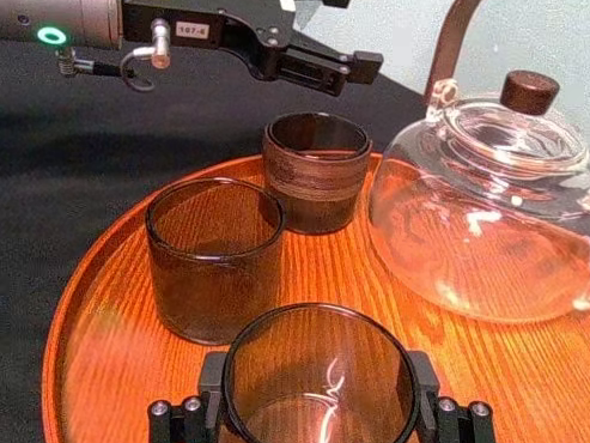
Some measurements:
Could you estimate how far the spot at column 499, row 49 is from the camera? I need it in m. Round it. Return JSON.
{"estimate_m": 0.47}
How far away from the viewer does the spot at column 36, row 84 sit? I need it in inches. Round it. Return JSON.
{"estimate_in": 19}
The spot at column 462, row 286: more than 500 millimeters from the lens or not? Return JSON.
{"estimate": false}
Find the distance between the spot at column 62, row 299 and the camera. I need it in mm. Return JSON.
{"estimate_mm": 233}
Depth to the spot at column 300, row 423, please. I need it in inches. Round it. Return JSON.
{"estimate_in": 7}
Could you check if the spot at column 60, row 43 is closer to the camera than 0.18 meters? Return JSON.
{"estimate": false}
